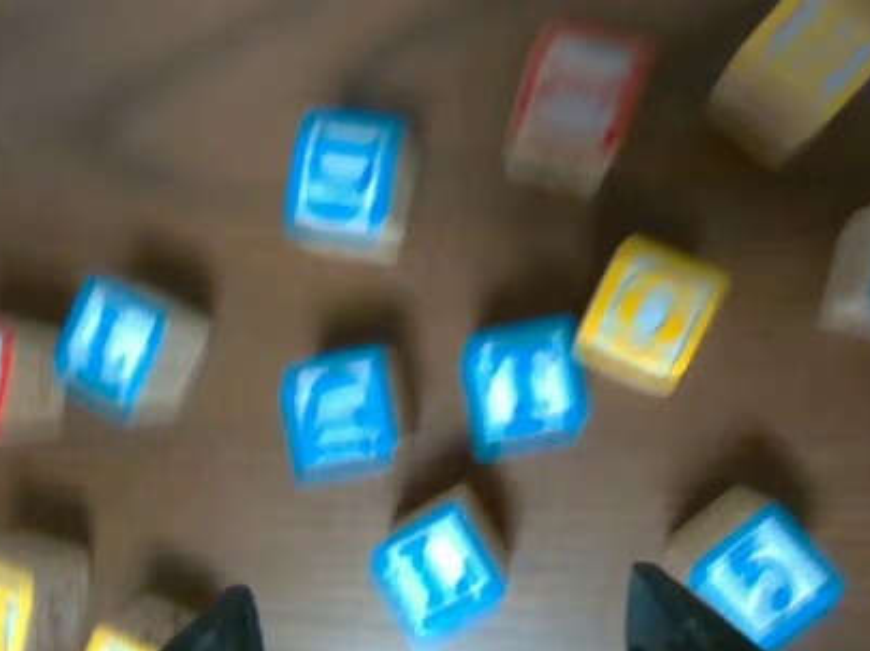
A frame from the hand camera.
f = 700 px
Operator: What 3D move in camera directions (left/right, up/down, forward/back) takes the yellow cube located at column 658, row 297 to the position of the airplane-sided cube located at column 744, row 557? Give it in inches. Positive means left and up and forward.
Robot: (-0.9, -2.7, -0.1)
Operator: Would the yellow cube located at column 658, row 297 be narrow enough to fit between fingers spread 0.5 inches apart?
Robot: No.
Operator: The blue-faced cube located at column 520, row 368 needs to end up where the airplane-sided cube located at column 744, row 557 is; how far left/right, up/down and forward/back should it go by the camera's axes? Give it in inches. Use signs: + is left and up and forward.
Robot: (-2.3, -2.0, -0.3)
